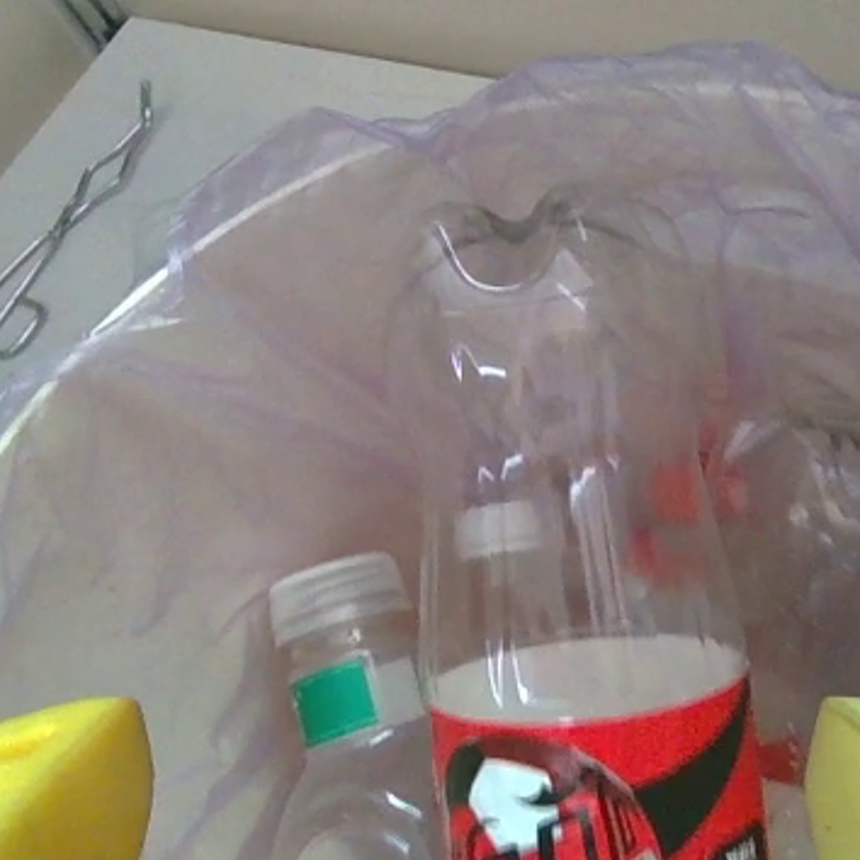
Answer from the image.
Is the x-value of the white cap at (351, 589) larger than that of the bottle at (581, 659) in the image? No
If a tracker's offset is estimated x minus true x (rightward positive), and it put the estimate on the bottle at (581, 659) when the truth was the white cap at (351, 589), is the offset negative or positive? Positive
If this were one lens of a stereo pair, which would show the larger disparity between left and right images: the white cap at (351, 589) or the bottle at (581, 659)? The bottle
